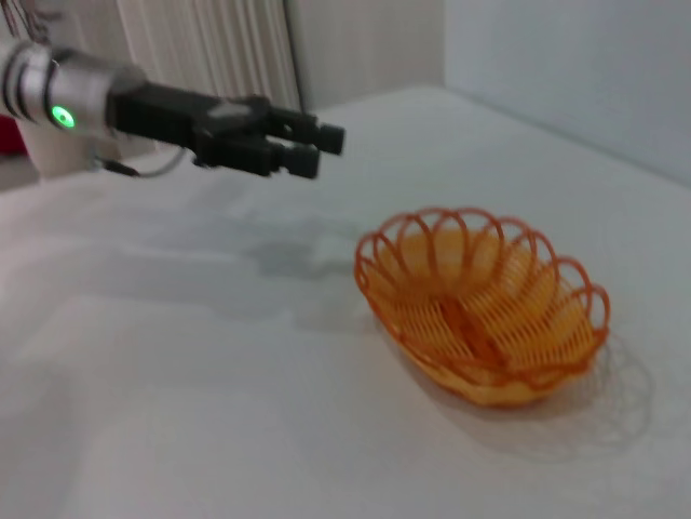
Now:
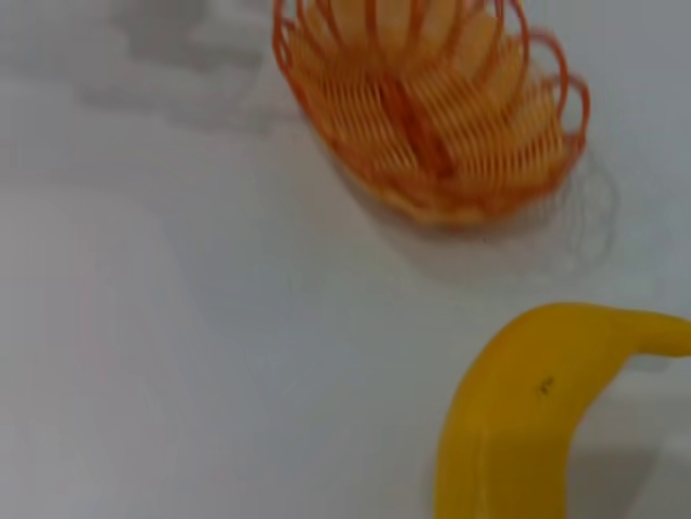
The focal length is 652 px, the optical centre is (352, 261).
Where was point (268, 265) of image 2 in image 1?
[350, 442]
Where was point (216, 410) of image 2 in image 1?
out of view
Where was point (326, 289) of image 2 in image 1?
[400, 461]
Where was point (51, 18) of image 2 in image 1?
[186, 268]
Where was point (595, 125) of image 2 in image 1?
[627, 326]
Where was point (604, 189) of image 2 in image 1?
[639, 376]
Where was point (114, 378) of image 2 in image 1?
out of view
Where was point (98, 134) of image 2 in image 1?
[218, 347]
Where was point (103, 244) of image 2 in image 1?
[217, 429]
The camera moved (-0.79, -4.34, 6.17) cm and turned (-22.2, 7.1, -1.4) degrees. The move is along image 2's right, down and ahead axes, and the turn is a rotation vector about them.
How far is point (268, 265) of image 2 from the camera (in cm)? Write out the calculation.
Same point in image 1: (350, 442)
Lens distortion: small
Corrected for the turn = (350, 442) rotated by (22.2, -7.1, 1.4) degrees = (268, 184)
Shift in y = 184 - 265 = -81 px
Pixels from centre = 184 - 261 = -77 px
Depth = (focal length * move down - pixels from centre * move ahead) / shift = (652 * (-4.34) - (-77) * 6.17) / (-81) = (-2829.68 - (-475.09)) / (-81) = -2354.59 / (-81) = 29.1 cm
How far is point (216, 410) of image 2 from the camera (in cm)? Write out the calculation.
Same point in image 1: out of view, so can't triangulate
Depth: about 24.9 cm
